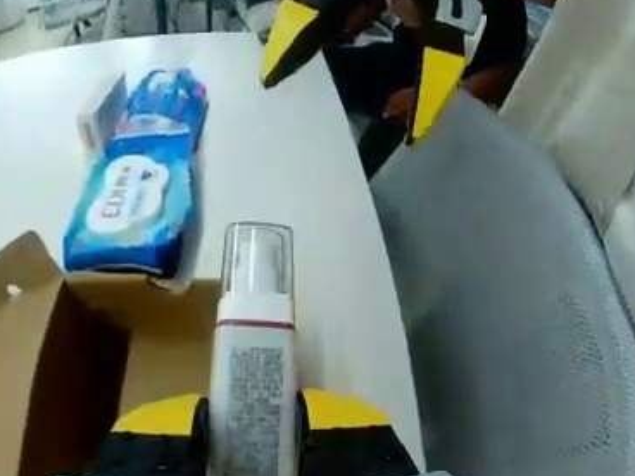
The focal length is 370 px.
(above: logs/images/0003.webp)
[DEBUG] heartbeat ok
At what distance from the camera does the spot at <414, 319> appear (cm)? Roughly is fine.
35 cm.
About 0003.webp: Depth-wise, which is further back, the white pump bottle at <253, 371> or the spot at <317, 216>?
The spot at <317, 216>.
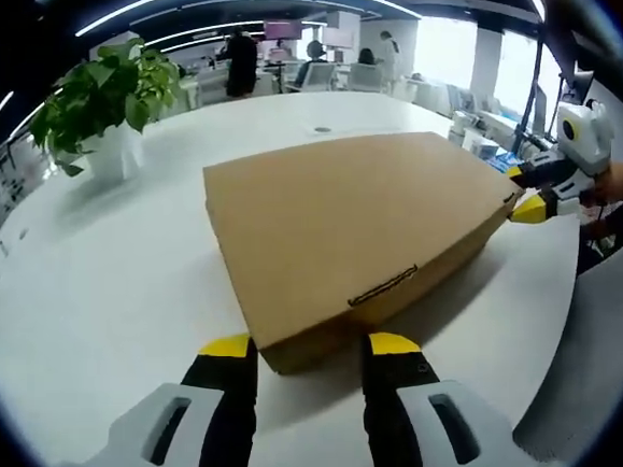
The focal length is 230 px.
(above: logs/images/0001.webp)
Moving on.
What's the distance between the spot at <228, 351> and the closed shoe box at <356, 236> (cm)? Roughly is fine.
9 cm.
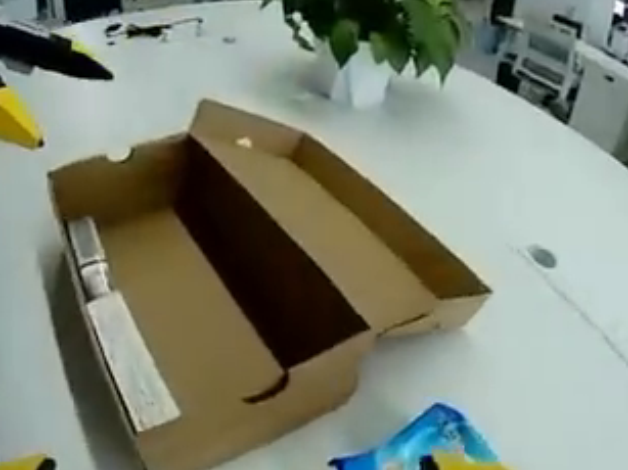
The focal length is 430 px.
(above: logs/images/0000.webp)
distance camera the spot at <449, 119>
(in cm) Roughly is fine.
78 cm.
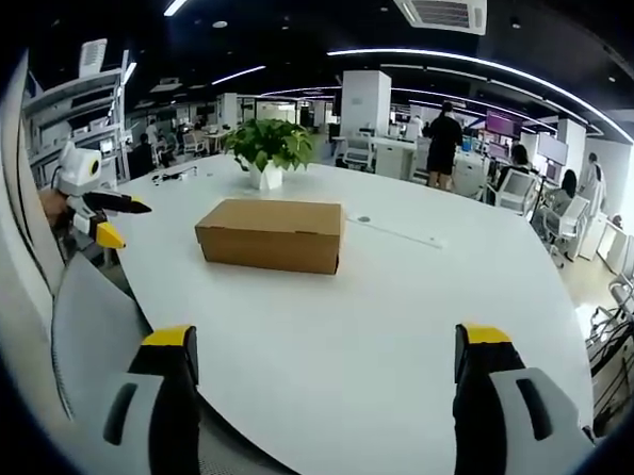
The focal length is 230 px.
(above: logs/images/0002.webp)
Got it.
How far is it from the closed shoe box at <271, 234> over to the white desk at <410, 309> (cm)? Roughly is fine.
28 cm.
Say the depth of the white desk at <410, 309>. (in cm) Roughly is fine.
35 cm.
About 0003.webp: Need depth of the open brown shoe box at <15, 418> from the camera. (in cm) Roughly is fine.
14 cm.
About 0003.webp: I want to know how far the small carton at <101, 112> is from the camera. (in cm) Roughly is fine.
38 cm.
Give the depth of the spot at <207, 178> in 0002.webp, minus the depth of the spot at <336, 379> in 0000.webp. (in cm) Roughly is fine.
84 cm.
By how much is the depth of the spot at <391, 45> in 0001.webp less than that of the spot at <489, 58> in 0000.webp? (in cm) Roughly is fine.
175 cm.
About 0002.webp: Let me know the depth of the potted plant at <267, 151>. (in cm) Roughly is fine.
78 cm.
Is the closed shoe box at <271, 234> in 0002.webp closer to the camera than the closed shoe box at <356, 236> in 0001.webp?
No.
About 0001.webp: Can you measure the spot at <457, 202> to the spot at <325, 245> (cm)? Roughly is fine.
11 cm.
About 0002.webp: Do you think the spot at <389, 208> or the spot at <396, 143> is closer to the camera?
The spot at <389, 208>.
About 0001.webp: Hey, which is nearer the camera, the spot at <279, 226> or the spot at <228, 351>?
The spot at <228, 351>.
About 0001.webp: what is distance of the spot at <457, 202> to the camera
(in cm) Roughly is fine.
14 cm.
